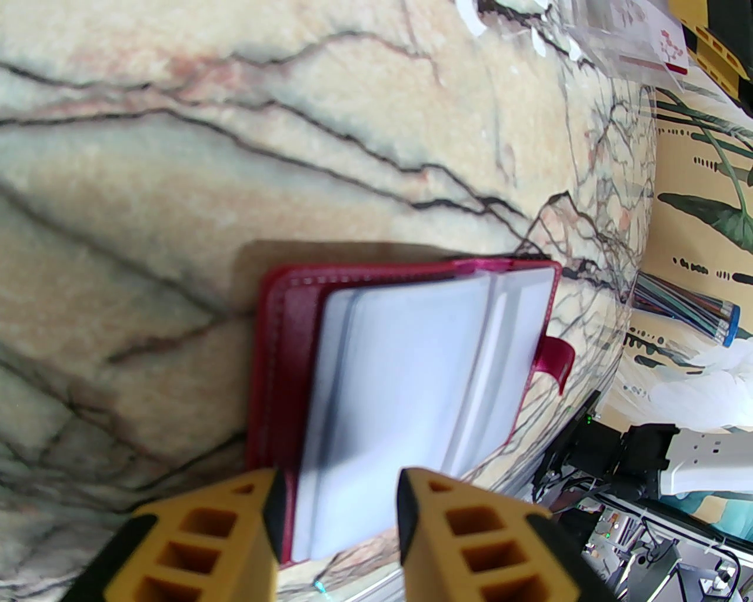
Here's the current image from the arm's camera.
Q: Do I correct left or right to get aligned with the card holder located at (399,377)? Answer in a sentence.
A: I'd say right.
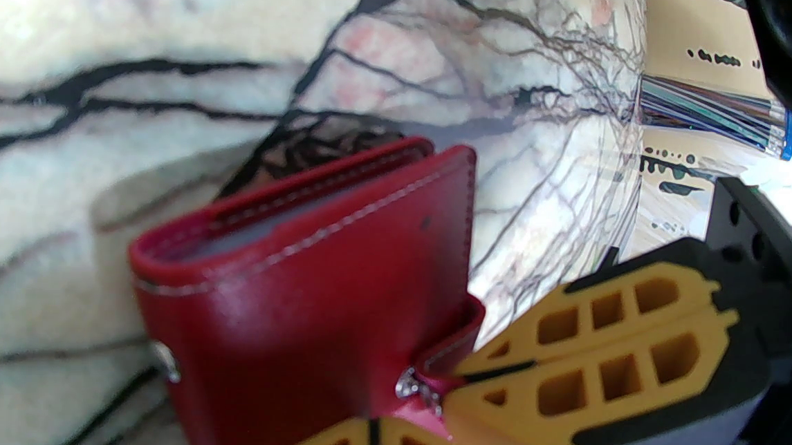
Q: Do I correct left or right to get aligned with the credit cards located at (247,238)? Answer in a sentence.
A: I'd say left.
